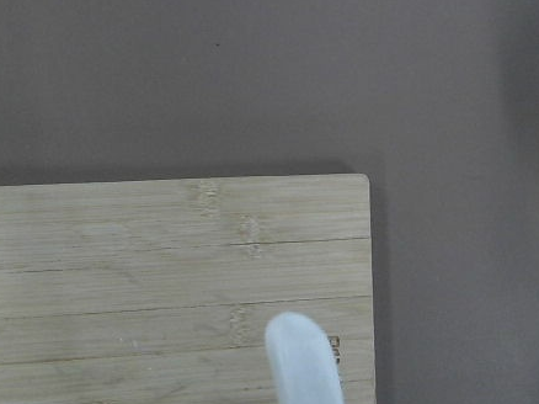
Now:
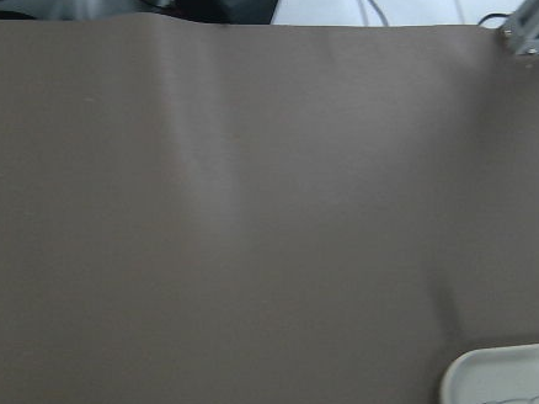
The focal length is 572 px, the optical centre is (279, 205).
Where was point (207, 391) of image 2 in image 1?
[355, 36]
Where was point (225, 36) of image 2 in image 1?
out of view
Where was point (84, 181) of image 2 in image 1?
out of view
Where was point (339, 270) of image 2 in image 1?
out of view
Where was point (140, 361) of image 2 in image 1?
out of view
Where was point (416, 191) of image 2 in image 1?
out of view
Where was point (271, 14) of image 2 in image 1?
out of view
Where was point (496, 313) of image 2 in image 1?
out of view
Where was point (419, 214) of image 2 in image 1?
out of view
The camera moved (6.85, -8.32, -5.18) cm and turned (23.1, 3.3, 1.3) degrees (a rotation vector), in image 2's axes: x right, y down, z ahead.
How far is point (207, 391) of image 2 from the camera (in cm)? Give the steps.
Same point in image 1: (355, 36)
Lens distortion: small
With the camera's turn undone = (355, 36) rotated by (-23.1, -3.3, -1.3) degrees = (318, 271)
Disparity in y = 271 − 391 = -120 px
Pixels from centre = 271 − 205 = 66 px
Depth = (focal length × move down − pixels from centre × move ahead) ÷ disparity = (572 × (-8.32) − 66 × (-5.18)) ÷ (-120) = (-4759.04 − (-341.88)) ÷ (-120) = -4417.16 ÷ (-120) = 36.8 cm
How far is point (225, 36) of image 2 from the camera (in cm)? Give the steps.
Same point in image 1: out of view, so can't triangulate
Estimated depth ≈ 46.9 cm
